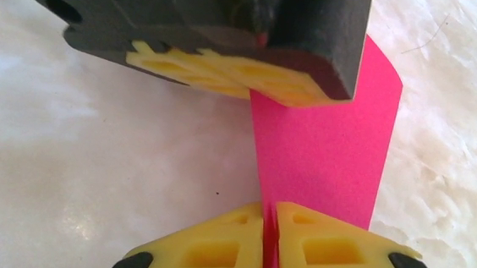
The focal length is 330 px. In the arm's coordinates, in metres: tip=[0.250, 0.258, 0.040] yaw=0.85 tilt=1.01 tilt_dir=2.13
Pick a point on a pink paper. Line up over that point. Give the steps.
Pink paper: pixel (322, 168)
Spot straight below the gripper: (234, 230)
Error right in the picture ~ 0.031 m
Error up in the picture ~ 0.022 m
Picture right, in the arm's axes = (cos(yaw), sin(yaw)) = (cos(0.85), sin(0.85)) = (0.660, 0.751)
Picture up, in the arm's axes = (-sin(yaw), cos(yaw)) = (-0.751, 0.660)
Move = error right * picture right + error up * picture up = 0.031 * (0.660, 0.751) + 0.022 * (-0.751, 0.660) = (0.004, 0.038) m
New position = tip + move = (0.250, 0.258) + (0.004, 0.038) = (0.254, 0.296) m
Length of the move = sqrt(0.004**2 + 0.038**2) = 0.038 m
Lined up before moving (within 0.02 m)? 0.038 >= 0.02, so no
